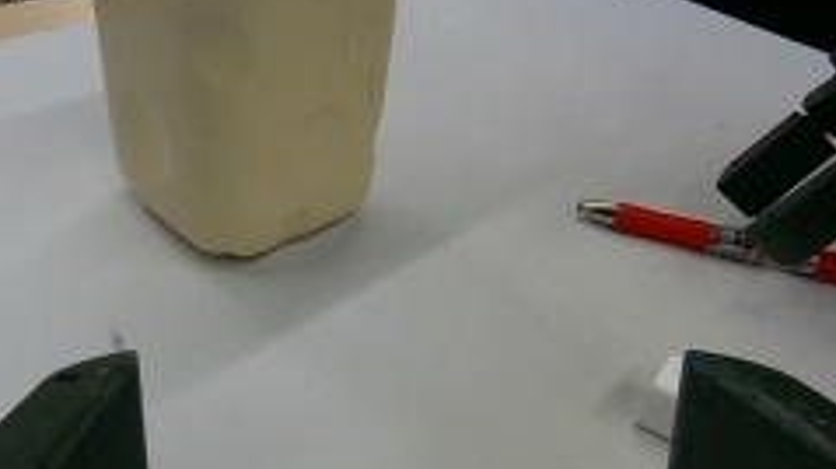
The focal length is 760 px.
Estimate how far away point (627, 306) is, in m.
0.29
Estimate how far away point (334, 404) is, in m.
0.24
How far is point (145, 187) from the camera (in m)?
0.29
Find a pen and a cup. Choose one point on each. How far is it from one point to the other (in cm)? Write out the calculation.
Pen: at (673, 225), depth ≈ 31.4 cm
Cup: at (243, 82), depth ≈ 22.7 cm
Offset in the image plane ≈ 16.9 cm
Depth offset = 31.4 − 22.7 = 8.7 cm
Distance = √(offset in the image plane² + depth offset²) = √(16.9² + 8.7²) = 19.0 cm
